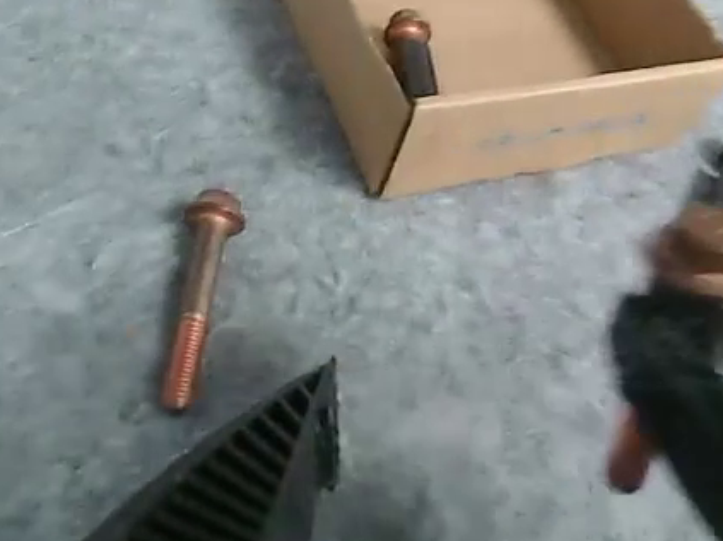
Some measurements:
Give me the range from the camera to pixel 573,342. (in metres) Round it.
0.28
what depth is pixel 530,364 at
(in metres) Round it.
0.27
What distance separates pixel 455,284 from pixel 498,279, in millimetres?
17
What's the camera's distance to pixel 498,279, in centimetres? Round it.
28
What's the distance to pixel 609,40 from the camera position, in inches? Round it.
14
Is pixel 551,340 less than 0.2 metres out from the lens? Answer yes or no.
No
